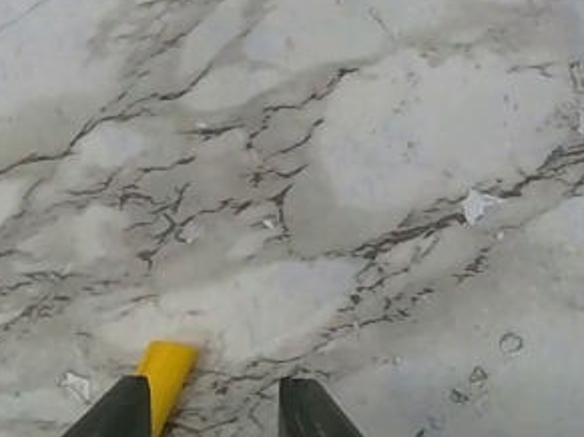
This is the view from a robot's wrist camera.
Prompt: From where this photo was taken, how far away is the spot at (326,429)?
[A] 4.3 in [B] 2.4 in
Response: [A]

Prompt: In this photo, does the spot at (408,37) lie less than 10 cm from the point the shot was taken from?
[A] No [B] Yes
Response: [A]

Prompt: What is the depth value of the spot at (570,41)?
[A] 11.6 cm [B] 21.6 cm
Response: [B]

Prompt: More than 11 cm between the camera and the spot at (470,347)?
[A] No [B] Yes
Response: [B]

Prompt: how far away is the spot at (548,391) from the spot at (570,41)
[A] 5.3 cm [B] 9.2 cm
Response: [B]

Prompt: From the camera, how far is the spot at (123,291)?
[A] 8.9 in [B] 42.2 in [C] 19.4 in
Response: [A]

